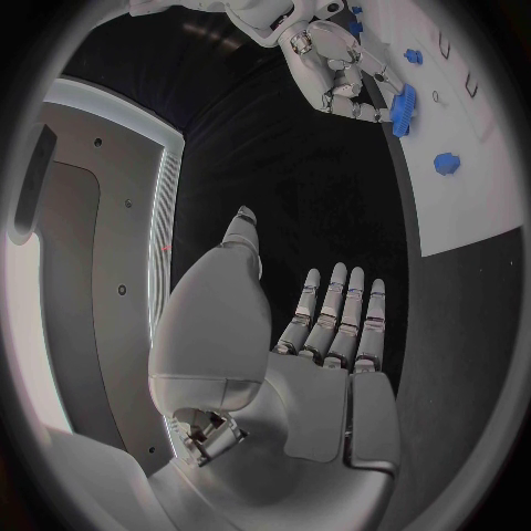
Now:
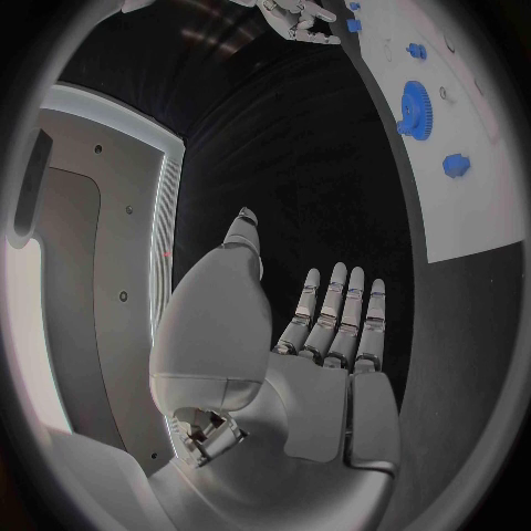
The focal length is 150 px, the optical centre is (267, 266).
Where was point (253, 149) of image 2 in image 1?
[254, 146]
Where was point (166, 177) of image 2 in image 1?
[165, 171]
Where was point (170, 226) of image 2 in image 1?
[169, 221]
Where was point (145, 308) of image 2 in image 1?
[143, 302]
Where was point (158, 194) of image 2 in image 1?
[157, 188]
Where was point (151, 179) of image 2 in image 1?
[150, 173]
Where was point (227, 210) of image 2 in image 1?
[227, 206]
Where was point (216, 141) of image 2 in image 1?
[216, 136]
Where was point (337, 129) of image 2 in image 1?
[338, 129]
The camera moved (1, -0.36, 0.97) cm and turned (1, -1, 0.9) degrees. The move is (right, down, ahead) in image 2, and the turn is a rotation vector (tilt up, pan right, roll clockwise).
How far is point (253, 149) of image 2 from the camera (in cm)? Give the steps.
In image 1: (254, 146)
Lens distortion: too large to triangulate
Depth by eye: about 80.3 cm
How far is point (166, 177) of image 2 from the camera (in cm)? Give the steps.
In image 1: (165, 171)
Lens distortion: too large to triangulate
Depth by eye: about 126.5 cm
